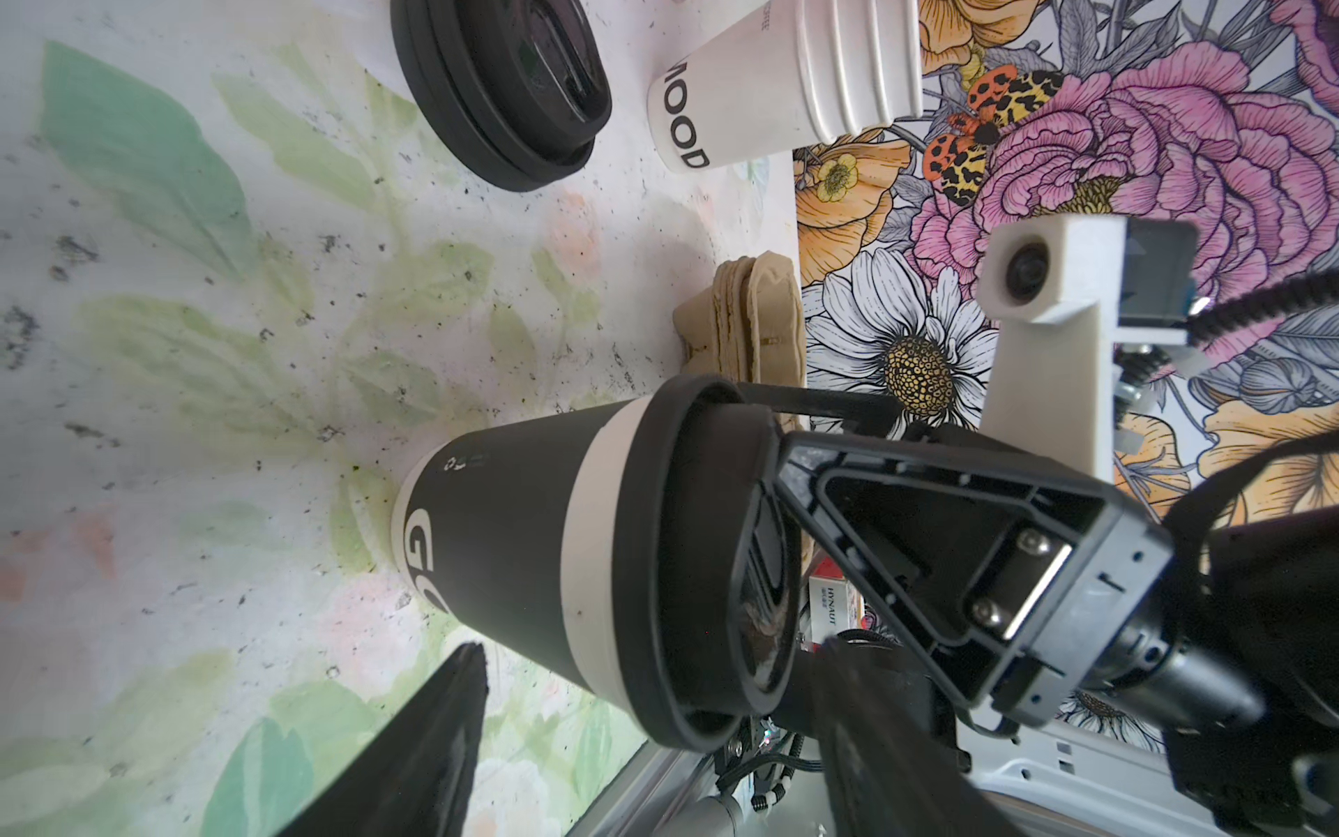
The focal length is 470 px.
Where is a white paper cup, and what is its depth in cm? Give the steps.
Pixel: (811, 71)
Edge pixels: (647, 104), (919, 45)
Apparent size = √((919 - 647)² + (104 - 45)²) = 278 px
True size ≈ 16.2 cm
Depth = focal length · true size / apparent size = 470 · 16.2 / 278 = 27.4 cm
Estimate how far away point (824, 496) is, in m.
0.129
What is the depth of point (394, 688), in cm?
16.2
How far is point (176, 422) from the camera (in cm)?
12.0
